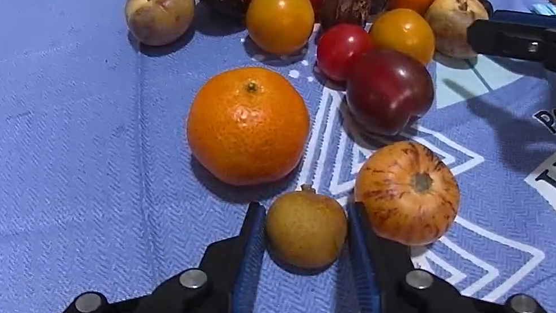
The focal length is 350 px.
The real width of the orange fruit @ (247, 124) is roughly 5 cm.
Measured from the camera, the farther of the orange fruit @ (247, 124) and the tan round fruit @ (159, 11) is the tan round fruit.
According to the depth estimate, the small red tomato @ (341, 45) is 17 cm from the camera.
